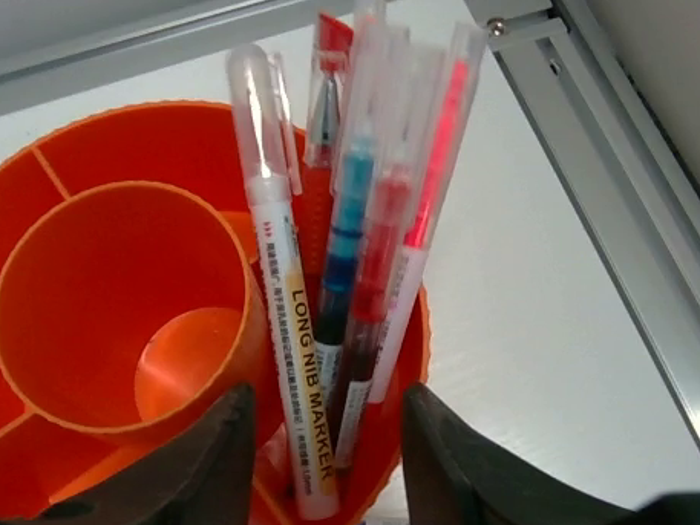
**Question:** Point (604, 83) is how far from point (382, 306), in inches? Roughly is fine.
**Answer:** 11 in or so.

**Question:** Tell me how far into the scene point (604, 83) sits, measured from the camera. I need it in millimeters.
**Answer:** Close to 347 mm.

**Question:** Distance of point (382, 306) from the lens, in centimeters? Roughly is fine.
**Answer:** 14 cm from the camera.

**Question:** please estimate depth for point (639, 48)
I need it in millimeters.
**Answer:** 359 mm or so.

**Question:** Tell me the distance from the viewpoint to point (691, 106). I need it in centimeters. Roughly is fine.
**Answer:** The depth is 33 cm.

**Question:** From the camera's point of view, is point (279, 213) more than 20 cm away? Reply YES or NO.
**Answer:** NO

